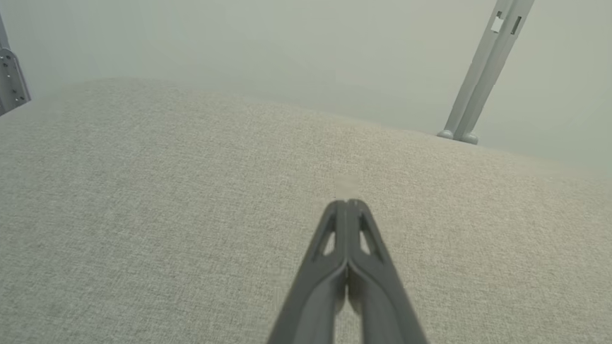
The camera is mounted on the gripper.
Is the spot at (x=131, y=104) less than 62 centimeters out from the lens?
yes

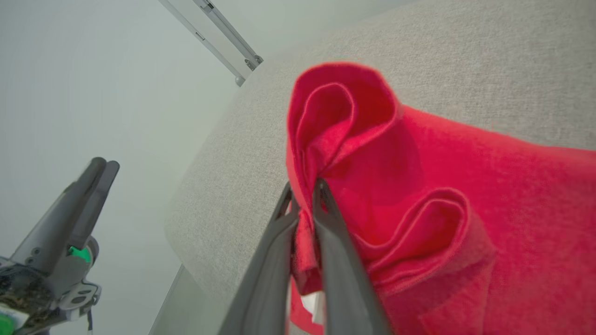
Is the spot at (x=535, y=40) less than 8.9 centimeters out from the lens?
no

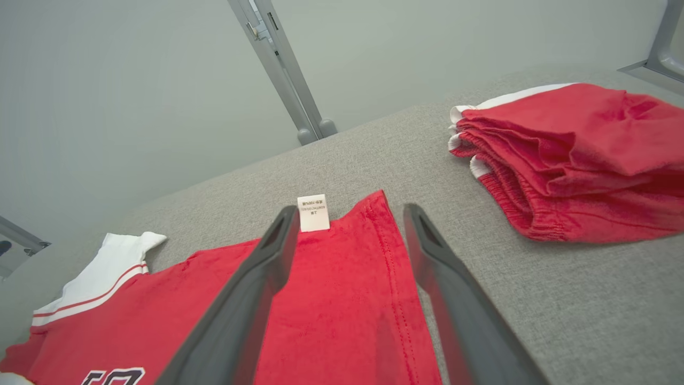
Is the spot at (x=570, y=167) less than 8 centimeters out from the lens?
no

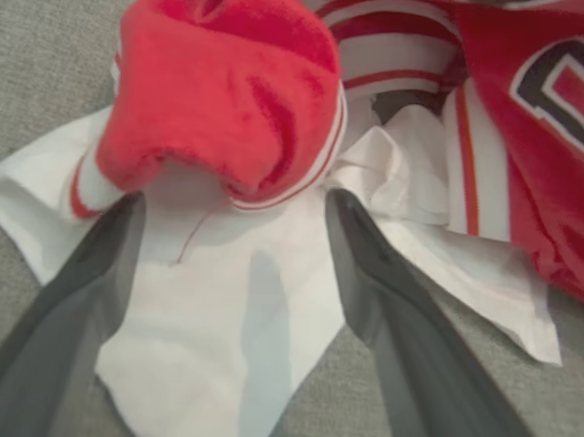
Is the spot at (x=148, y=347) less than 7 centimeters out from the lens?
no

